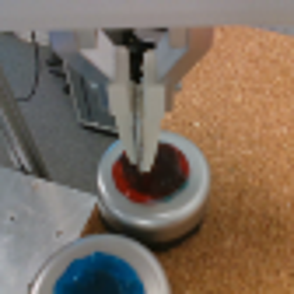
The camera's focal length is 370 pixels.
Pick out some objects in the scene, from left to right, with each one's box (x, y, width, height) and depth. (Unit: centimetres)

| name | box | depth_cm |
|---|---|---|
| metal plate | [0, 168, 94, 126] | 72.1 |
| metal pole | [0, 70, 49, 108] | 68.3 |

